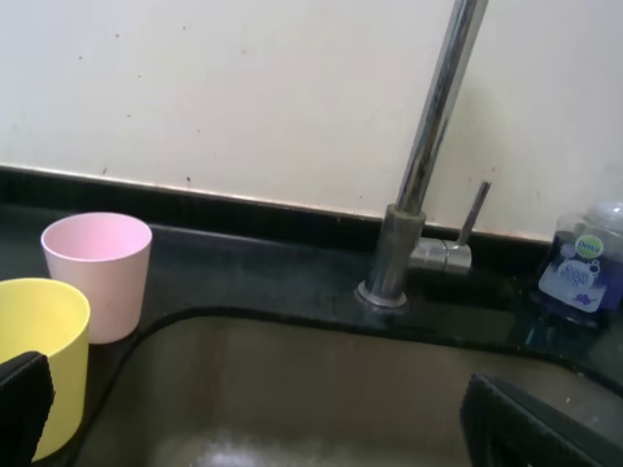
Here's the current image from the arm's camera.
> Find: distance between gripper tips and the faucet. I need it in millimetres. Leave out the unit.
265
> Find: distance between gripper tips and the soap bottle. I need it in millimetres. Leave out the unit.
371
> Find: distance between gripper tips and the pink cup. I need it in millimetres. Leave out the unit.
189
